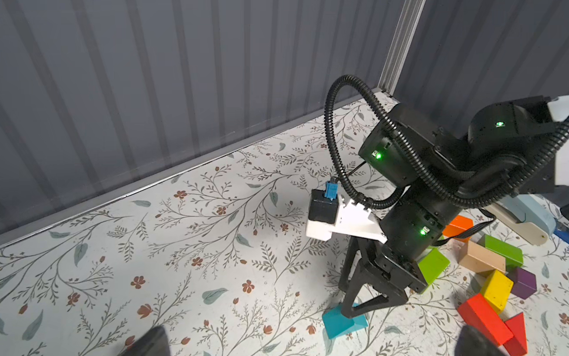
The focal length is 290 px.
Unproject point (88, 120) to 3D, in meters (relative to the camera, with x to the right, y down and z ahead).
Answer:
(-0.275, -0.077, 0.443)

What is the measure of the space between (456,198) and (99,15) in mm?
450

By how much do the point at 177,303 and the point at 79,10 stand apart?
35.1cm

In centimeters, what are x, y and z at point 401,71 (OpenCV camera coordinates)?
(35.0, -29.5, 83.3)

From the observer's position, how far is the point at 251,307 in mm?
393

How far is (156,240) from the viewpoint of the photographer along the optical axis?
44.9 cm

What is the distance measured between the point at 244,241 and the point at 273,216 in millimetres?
64

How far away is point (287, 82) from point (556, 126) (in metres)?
0.504

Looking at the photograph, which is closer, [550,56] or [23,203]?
[23,203]

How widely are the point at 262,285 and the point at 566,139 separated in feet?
1.193

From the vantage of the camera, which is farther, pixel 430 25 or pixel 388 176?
pixel 430 25

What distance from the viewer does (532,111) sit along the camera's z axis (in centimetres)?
24.2

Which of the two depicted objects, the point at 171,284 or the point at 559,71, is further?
the point at 559,71

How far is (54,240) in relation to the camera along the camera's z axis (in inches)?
17.24

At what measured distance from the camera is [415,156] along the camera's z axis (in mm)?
263

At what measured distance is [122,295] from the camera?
1.293ft

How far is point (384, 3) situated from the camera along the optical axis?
26.69 inches

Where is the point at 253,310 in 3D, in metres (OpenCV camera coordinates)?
(-0.038, 0.163, 0.391)

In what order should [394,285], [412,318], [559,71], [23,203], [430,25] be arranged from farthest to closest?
[430,25] > [559,71] > [23,203] > [412,318] > [394,285]

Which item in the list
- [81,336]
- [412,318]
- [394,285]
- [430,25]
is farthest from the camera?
[430,25]

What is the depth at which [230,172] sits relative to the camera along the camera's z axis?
0.556 meters

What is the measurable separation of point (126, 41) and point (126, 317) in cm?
33.2

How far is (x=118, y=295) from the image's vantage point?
1.292 ft
